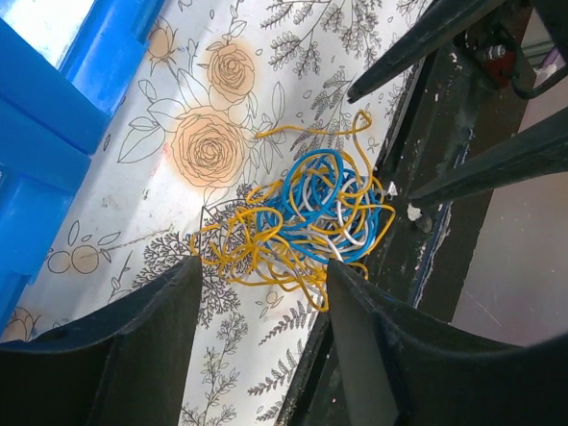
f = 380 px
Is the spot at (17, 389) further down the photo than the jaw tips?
yes
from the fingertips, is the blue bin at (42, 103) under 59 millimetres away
no
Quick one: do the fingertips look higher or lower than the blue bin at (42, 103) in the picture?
lower
